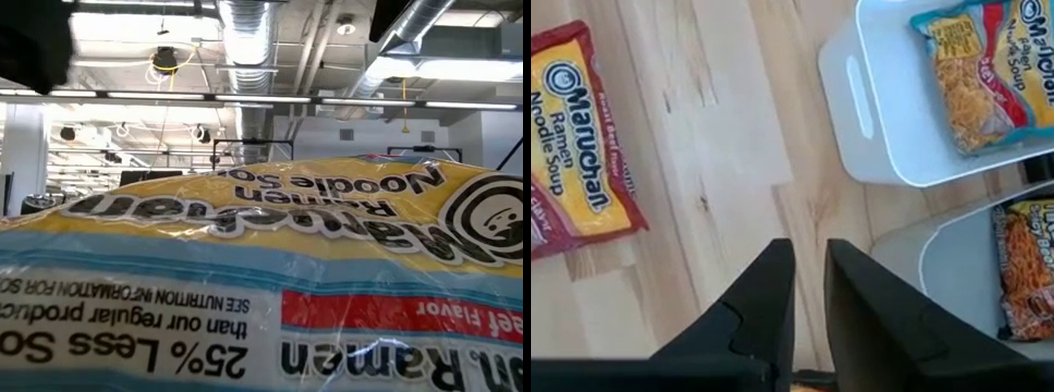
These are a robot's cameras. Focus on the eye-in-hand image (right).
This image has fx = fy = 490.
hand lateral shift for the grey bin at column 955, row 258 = Right by 15.3 cm
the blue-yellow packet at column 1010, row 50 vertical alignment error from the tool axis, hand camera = Up by 1.3 cm
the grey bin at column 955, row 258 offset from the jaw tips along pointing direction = 27.5 cm
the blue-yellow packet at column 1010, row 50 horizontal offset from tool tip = Right by 18.1 cm
